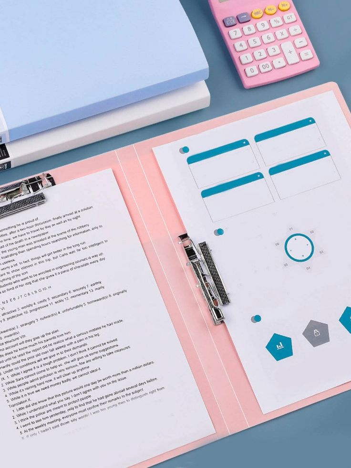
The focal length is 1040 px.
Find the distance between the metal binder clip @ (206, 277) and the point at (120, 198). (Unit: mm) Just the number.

124

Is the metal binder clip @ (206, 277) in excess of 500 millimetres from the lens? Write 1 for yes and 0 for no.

1

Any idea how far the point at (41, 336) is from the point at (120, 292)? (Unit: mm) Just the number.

93

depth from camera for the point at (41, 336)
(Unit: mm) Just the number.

1059

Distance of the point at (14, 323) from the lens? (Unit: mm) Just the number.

1061

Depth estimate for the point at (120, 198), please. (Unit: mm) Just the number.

1103

